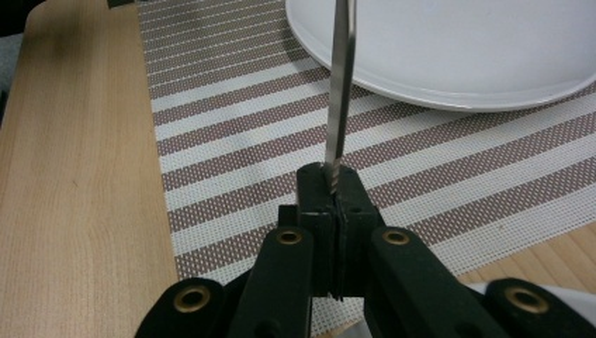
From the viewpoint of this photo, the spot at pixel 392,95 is 153 mm away.
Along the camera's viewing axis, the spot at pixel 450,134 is 161 mm out.
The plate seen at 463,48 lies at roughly 192 mm from the camera.
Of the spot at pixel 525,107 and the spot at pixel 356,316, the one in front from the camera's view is the spot at pixel 356,316.
